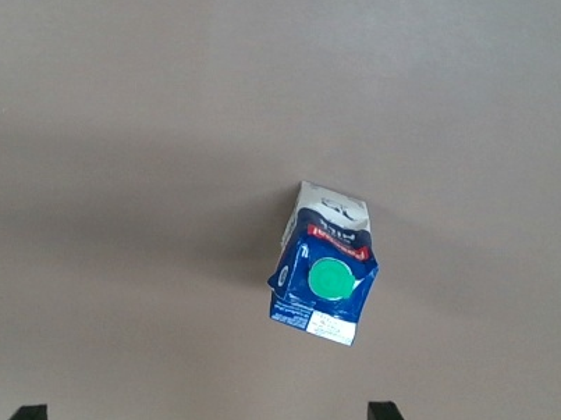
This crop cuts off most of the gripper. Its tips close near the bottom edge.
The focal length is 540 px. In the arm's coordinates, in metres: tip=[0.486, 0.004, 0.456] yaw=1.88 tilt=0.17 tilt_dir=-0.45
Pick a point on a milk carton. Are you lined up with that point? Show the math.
Milk carton: pixel (326, 273)
Where the gripper would land: (277, 173)
Error right in the picture ≈ 0.047 m
Error up in the picture ≈ -0.046 m
Picture right, in the arm's axes = (cos(yaw), sin(yaw)) = (cos(1.88), sin(1.88)) = (-0.304, 0.953)
Picture up, in the arm's axes = (-sin(yaw), cos(yaw)) = (-0.953, -0.304)
Move = error right × picture right + error up × picture up = 0.047 × (-0.304, 0.953) + (-0.046) × (-0.953, -0.304) = (0.030, 0.059) m
New position = tip + move = (0.486, 0.004) + (0.030, 0.059) = (0.516, 0.063) m
Length of the move = √(0.030² + 0.059²) = 0.066 m
Lined up (within 0.02 m)? 0.066 ≥ 0.02, so no
